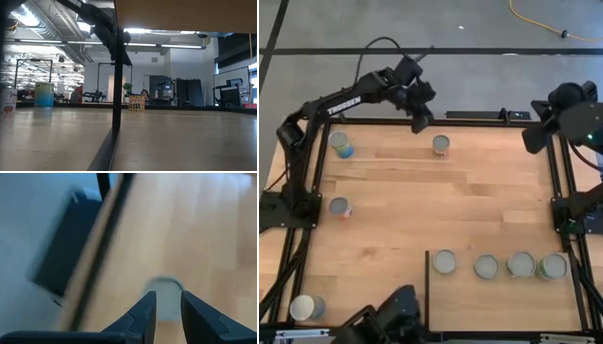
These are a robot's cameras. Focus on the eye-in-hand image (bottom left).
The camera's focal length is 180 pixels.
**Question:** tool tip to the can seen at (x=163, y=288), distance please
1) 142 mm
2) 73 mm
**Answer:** 1)

